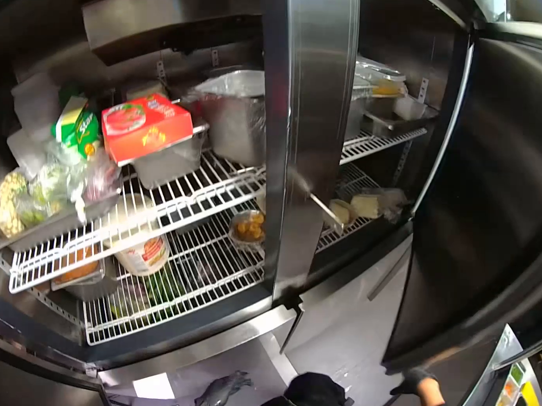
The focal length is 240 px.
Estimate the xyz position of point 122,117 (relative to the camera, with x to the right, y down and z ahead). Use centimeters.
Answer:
(-24.8, -15.0, 33.7)

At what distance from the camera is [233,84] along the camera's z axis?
1.515ft

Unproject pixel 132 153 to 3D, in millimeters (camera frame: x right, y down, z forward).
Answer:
(-186, -70, 284)

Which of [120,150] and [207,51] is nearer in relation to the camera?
[120,150]

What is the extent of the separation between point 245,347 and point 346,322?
64.2cm

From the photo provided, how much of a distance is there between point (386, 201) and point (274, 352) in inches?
44.79

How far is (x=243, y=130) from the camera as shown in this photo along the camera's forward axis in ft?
1.253

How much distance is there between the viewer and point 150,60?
61.8 cm

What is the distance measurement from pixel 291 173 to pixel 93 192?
0.279 meters

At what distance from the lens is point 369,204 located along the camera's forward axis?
75.0cm

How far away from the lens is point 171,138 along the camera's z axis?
316 millimetres

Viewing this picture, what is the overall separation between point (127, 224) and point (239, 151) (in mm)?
233

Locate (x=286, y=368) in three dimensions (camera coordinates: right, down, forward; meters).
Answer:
(0.133, 1.044, 1.263)

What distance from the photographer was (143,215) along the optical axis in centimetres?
36.1

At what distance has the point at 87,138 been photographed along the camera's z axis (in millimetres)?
367

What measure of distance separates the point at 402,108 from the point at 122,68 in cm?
87.3

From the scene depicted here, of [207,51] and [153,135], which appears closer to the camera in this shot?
[153,135]

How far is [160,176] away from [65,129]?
211 millimetres

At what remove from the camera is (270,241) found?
1.488 feet

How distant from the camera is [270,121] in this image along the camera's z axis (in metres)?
0.290
